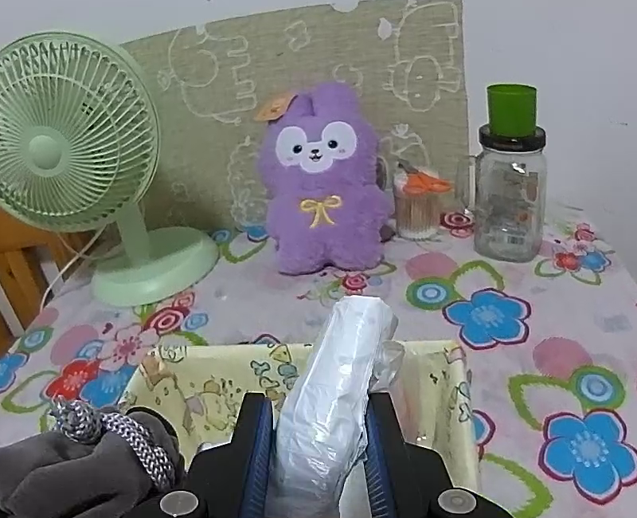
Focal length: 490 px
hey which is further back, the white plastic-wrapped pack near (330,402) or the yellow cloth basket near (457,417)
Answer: yellow cloth basket
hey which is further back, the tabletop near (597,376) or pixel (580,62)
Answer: pixel (580,62)
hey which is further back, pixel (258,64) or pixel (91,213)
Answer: pixel (258,64)
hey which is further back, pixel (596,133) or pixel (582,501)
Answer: pixel (596,133)
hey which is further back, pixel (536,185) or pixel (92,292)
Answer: pixel (92,292)
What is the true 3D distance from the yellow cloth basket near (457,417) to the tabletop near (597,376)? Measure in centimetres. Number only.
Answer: 20.2
